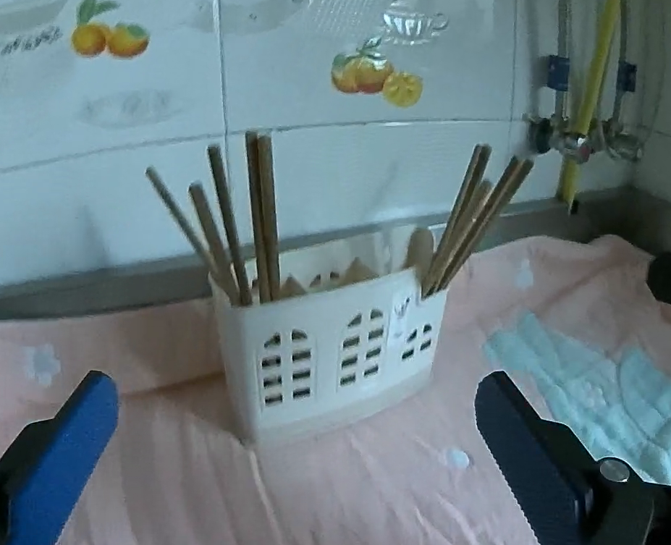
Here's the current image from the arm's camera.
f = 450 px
- less depth (the spot at (x=460, y=124) vs the spot at (x=102, y=104)): the spot at (x=102, y=104)
- distance the spot at (x=344, y=114) to the spot at (x=11, y=459): 393 millimetres
- the spot at (x=344, y=114) camera depth: 402 millimetres
- extra depth of the spot at (x=157, y=413) over the spot at (x=11, y=459): 302 millimetres
- distance from camera to the spot at (x=123, y=400): 373 millimetres
